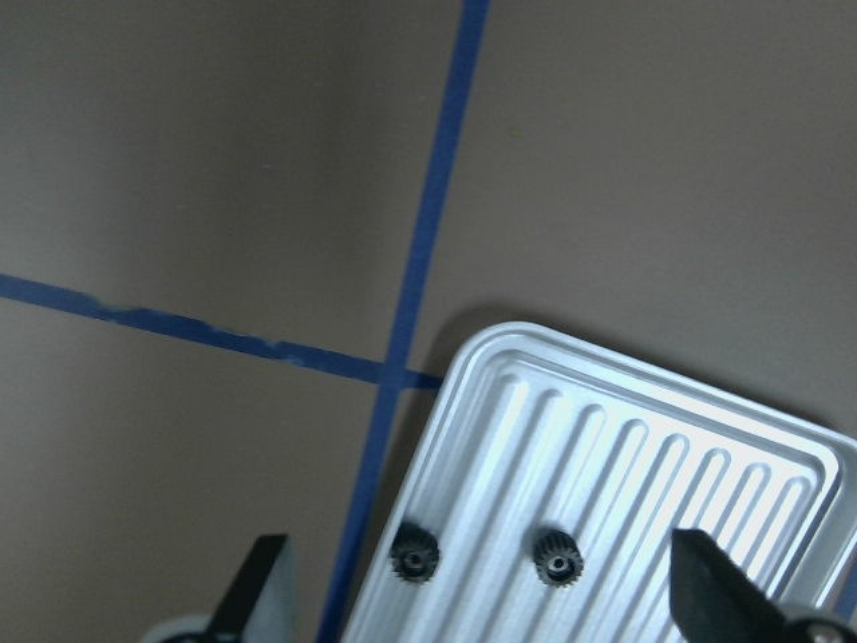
Measured along the approach axis, the fingertips are short of the small black bearing gear @ (415, 555) by 11.6 cm.
The side offset from the fingertips to the small black bearing gear @ (415, 555) works out to 1.9 cm to the left.
